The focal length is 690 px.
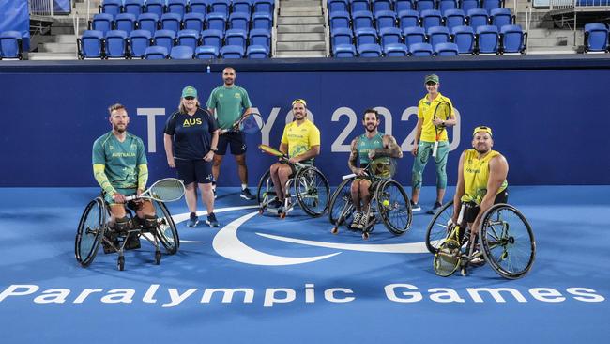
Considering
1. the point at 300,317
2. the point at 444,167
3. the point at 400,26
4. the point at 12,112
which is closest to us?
the point at 300,317

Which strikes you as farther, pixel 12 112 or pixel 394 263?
pixel 12 112

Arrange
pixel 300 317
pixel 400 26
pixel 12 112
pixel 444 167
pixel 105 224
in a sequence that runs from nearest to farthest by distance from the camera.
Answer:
pixel 300 317, pixel 105 224, pixel 444 167, pixel 12 112, pixel 400 26

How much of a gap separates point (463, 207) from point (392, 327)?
1.78 metres

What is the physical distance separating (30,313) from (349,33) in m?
10.6

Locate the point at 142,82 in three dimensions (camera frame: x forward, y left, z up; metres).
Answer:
(11.20, 2.65, 1.46)

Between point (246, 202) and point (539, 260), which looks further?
point (246, 202)

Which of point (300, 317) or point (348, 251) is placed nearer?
point (300, 317)

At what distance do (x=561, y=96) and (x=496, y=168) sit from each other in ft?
19.3

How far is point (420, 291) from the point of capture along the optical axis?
590 centimetres

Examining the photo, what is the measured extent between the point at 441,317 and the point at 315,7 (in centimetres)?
1261

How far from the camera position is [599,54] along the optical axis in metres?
11.4

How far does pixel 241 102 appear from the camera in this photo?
10344 mm

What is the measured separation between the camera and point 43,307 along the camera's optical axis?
5.45 m

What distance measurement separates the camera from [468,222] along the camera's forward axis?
6352 millimetres

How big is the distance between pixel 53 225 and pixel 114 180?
2.33 m

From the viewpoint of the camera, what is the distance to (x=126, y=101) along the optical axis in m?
11.2

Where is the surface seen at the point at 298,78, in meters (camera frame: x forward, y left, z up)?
(11.30, 0.10, 1.54)

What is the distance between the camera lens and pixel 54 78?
11.2 meters

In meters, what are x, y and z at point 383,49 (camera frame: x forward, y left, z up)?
(14.19, -1.62, 2.53)

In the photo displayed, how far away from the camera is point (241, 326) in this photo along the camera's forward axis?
5.02 metres

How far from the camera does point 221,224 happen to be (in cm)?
876

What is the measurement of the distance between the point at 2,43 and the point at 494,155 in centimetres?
1133
